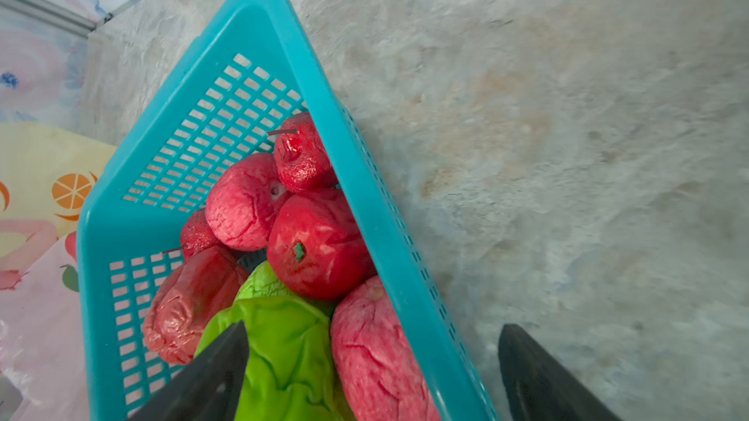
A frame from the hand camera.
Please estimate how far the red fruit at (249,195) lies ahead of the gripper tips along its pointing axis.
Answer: 4.2 inches.
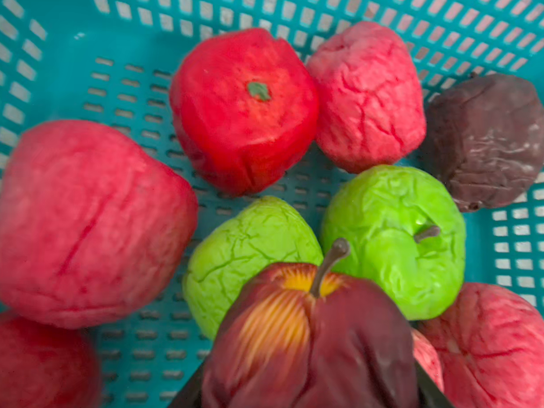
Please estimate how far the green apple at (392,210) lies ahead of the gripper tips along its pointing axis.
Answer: 2.3 inches.
